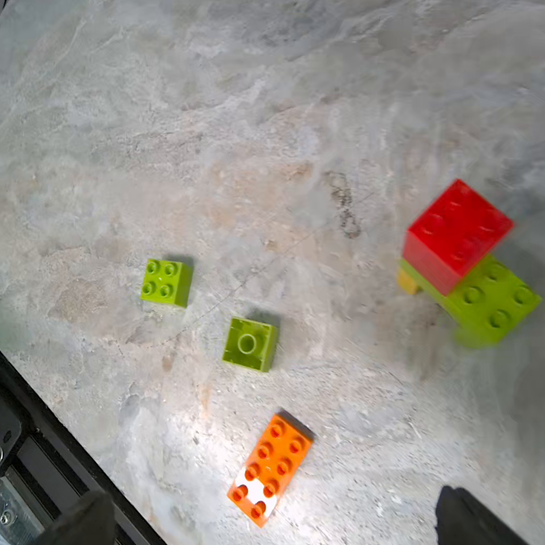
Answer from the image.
**If the long orange brick seen at (x=271, y=468) got shoved away from the giraffe, would it move to the right from the camera's view? Answer in JSON.**
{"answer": "no"}

**Suppose a straight sweep across the picture passes the giraffe and then the long orange brick seen at (x=271, y=468). Does it end on the right or left side? Answer in JSON.**
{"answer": "left"}

